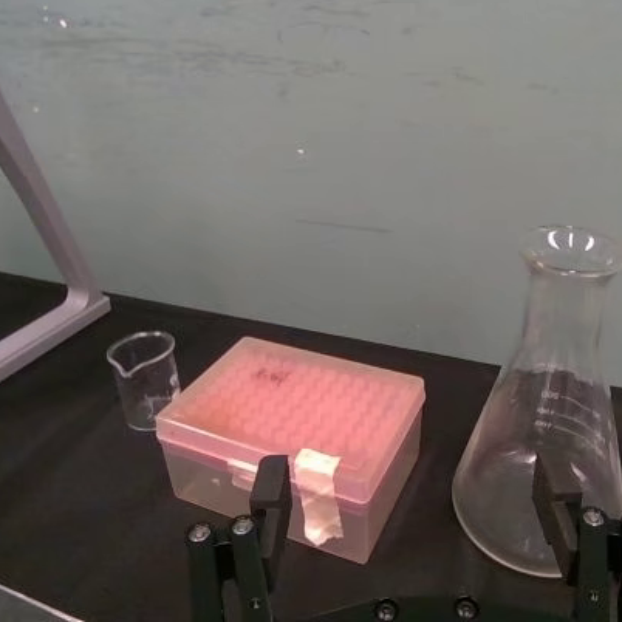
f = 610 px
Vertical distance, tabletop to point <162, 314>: 0.0 cm
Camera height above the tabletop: 25.2 cm
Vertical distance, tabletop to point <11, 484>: 0.0 cm
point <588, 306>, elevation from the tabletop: 12.9 cm
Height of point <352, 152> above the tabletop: 6.4 cm
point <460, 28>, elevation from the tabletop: 19.7 cm
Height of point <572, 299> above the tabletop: 13.3 cm
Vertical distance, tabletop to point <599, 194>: 4.2 cm
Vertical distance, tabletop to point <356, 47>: 17.6 cm
